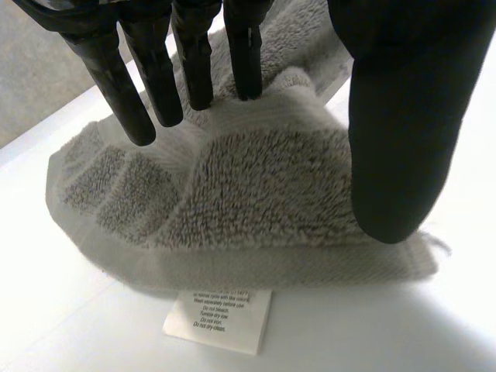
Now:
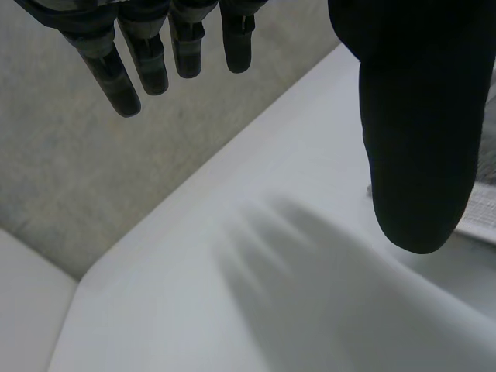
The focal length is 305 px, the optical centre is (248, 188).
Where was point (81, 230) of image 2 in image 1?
out of view
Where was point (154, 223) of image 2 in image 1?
[61, 117]
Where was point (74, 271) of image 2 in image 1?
out of view
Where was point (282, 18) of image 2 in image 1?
out of view
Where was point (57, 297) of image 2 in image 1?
out of view
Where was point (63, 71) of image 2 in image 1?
out of view
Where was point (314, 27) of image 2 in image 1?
out of view
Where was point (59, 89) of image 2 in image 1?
out of view
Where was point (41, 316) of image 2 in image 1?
out of view
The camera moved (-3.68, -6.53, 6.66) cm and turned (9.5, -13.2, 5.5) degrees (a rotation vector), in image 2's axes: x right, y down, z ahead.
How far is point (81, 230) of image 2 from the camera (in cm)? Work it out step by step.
Same point in image 1: out of view, so can't triangulate
Depth by eye ≈ 56.5 cm
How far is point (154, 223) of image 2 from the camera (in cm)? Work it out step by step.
Same point in image 1: (61, 117)
Lens distortion: small
Without the rotation = (61, 117) rotated by (-9.5, 13.2, -5.5) degrees = (147, 186)
Disparity in y = 186 − 223 = -37 px
Pixels from centre = 186 − 188 = -2 px
Depth = (focal length × move down − pixels from centre × move ahead) ÷ disparity = (305 × (-6.53) − (-2) × 6.66) ÷ (-37) = (-1991.65 − (-13.32)) ÷ (-37) = -1978.33 ÷ (-37) = 53.5 cm
